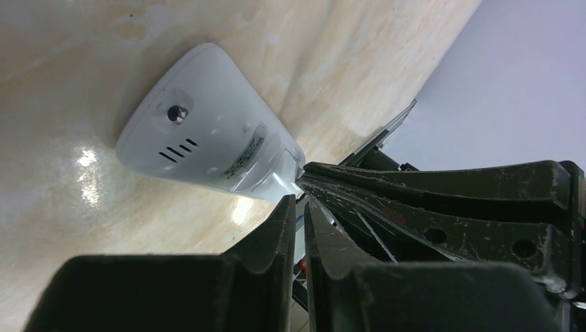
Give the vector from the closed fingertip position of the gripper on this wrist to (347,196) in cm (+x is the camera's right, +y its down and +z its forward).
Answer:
(2.7, -0.3, 1.2)

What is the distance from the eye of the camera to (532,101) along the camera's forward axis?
2.106ft

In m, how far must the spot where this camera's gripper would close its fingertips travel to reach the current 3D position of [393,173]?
0.055

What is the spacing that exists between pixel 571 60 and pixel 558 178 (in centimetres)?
66.3

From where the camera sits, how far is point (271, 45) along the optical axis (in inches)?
4.75

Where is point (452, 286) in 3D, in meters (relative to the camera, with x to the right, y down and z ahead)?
(0.017, 0.013, 0.032)

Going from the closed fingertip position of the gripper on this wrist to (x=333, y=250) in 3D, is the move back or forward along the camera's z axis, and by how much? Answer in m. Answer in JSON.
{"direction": "back", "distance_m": 0.064}

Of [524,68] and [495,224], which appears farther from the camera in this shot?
[524,68]

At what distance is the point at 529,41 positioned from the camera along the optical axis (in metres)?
0.607

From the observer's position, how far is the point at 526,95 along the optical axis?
0.643 m

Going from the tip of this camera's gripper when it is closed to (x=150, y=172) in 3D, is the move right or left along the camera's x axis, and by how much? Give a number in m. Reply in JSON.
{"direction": "left", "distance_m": 0.044}

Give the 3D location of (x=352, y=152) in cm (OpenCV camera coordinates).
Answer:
(8.7, -2.2, 47.8)

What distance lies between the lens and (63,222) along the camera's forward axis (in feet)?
0.301

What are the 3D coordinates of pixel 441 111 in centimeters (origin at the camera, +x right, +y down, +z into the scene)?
(36.7, -14.0, 75.8)

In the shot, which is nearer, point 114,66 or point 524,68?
point 114,66

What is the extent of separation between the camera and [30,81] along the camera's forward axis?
61 mm

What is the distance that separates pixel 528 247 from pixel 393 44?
20.6cm

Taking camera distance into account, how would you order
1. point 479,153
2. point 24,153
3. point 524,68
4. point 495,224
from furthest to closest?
point 479,153 → point 524,68 → point 495,224 → point 24,153

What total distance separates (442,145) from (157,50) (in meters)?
0.825

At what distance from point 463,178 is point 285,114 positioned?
0.328 ft

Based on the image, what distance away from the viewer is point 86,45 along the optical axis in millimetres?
65

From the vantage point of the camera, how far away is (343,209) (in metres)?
0.172

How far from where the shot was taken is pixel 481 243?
12.4 centimetres

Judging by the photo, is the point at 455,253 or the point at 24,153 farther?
the point at 455,253

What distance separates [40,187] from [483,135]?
0.833 meters

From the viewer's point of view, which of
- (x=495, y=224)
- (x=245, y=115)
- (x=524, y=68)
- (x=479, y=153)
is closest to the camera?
(x=245, y=115)

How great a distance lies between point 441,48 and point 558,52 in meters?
0.257
